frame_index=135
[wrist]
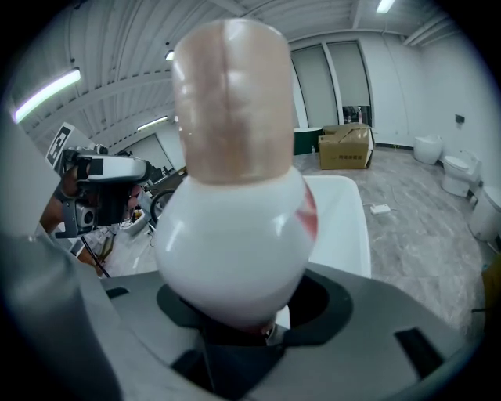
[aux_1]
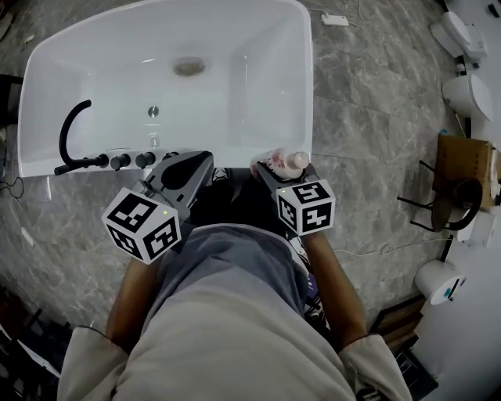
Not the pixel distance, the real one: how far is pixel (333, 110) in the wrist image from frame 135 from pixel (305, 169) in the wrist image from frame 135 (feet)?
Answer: 6.6
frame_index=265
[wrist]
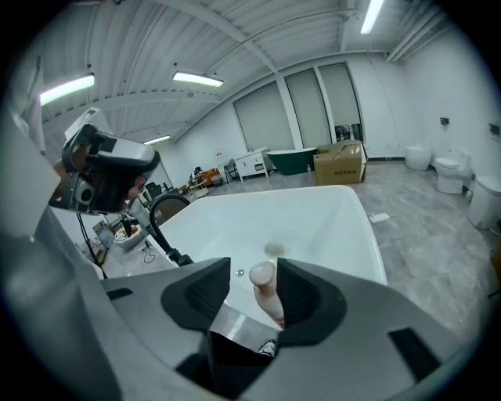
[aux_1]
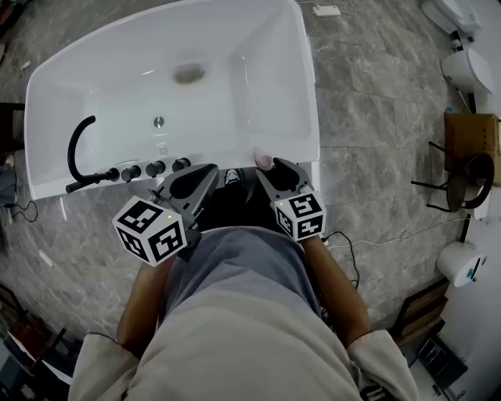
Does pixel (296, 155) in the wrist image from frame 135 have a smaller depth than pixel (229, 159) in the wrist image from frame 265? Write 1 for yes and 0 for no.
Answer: 1
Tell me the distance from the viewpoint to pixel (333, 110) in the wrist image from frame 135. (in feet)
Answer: 7.2
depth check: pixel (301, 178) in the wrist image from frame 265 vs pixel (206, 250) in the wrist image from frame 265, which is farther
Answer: pixel (301, 178) in the wrist image from frame 265
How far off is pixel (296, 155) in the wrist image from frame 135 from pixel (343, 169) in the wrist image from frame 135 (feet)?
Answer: 4.4
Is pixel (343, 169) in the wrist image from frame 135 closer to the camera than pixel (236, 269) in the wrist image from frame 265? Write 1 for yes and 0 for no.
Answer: 0
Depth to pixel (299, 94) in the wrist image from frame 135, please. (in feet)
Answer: 7.5
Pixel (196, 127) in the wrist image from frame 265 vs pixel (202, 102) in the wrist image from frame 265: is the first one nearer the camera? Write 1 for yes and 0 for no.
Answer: 0
